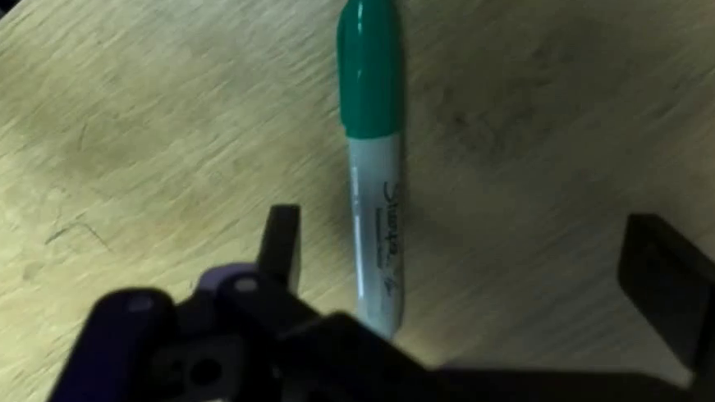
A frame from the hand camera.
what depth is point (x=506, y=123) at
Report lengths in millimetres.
225 mm

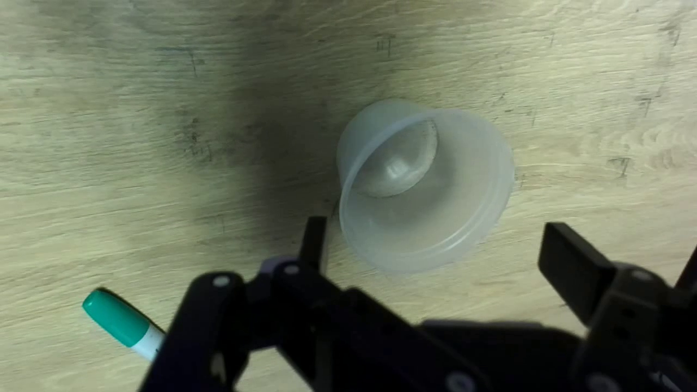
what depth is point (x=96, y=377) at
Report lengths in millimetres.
342 mm

